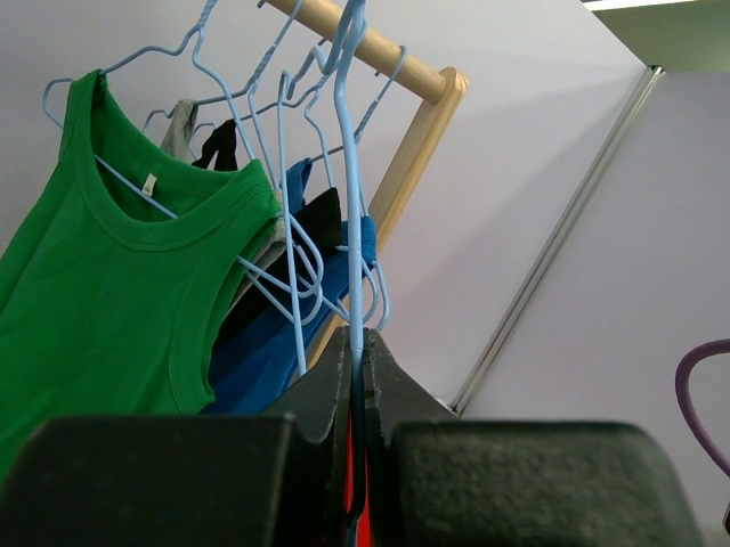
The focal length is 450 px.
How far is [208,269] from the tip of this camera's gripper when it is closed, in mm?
215

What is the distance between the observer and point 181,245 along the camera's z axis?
0.339 meters

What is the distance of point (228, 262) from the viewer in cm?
32.5

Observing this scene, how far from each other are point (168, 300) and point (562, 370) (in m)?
0.909

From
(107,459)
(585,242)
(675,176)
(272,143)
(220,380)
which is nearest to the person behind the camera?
(107,459)

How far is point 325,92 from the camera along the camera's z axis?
0.730m

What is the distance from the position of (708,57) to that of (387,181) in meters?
2.751

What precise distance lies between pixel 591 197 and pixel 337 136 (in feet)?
2.175

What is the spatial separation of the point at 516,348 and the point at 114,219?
3.202ft

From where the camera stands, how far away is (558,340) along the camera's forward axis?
3.381 ft

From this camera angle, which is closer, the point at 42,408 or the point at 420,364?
the point at 42,408

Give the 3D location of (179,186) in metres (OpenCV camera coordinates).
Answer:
(-0.154, -0.075, 0.364)

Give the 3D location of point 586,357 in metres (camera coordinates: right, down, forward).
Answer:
(0.481, 0.174, 0.965)

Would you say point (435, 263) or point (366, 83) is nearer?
point (366, 83)

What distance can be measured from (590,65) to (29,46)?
0.996 meters

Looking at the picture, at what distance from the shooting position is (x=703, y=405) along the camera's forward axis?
2.543 feet

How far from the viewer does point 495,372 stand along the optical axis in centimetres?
115.1

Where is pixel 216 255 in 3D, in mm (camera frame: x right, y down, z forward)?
(-110, -16, 326)

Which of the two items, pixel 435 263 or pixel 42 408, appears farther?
pixel 435 263

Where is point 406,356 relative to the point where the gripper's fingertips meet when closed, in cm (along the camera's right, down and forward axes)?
(9.8, 16.9, 91.5)

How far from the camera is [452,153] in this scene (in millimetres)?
882

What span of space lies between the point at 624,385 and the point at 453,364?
392 mm

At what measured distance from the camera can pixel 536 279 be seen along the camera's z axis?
1.111m

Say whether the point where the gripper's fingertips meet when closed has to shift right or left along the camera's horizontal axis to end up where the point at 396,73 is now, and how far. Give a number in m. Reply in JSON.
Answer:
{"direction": "right", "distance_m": 0.031}

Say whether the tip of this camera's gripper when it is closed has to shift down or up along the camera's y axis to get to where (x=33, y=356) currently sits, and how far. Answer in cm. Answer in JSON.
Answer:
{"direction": "down", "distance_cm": 4.9}

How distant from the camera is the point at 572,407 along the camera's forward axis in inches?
37.78

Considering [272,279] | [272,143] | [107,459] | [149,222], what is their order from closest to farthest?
1. [107,459]
2. [272,279]
3. [149,222]
4. [272,143]
